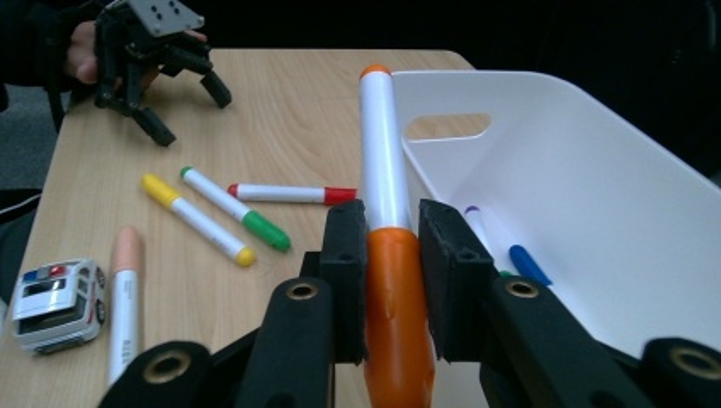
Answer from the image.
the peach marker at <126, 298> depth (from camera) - 25.2 cm
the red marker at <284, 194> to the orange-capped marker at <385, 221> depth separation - 23.6 cm
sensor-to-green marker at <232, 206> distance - 32.3 cm
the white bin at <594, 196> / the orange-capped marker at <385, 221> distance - 25.0 cm
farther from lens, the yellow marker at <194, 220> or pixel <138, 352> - The yellow marker at <194, 220>
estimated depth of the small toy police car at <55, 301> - 21.9 cm
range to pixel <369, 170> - 13.8 cm
